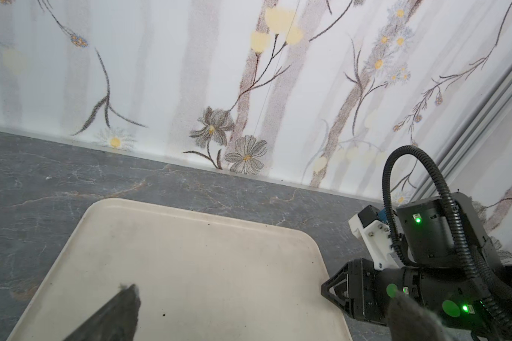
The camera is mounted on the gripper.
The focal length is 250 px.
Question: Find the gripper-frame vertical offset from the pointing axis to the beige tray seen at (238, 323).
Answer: 228 mm down

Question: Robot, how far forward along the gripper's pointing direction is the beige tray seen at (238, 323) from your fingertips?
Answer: 136 mm

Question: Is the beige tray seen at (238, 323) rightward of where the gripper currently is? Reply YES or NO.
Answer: NO

